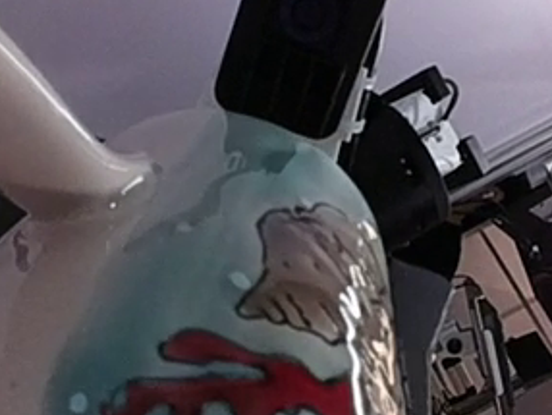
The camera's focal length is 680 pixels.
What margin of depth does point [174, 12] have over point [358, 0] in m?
Roughly 0.512 metres
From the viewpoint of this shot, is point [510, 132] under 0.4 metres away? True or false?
False
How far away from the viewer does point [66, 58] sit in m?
Roughly 0.686 metres
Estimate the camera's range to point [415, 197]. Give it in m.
Roughly 0.264 metres
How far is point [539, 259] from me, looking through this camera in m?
Roughly 0.780 metres
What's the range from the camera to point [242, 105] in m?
Roughly 0.180 metres
